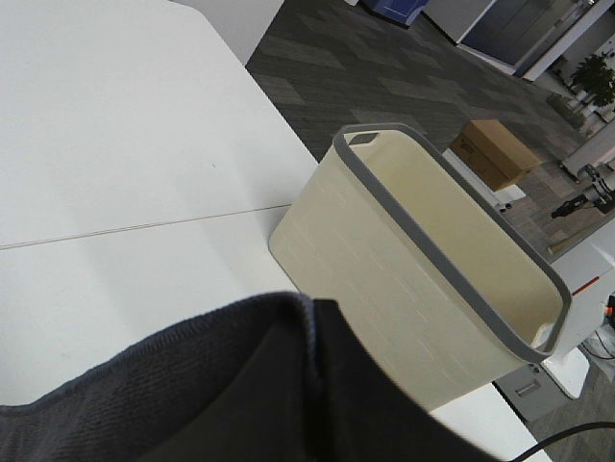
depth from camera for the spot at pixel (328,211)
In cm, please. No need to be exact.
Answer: Approx. 61 cm.
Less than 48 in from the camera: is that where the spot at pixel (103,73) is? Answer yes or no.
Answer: Yes.
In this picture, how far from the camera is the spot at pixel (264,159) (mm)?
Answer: Approx. 858 mm.
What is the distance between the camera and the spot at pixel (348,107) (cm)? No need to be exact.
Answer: Approx. 315 cm.
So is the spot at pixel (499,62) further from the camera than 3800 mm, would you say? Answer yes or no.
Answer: Yes.
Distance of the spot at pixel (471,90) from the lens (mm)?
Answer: Approx. 5432 mm.
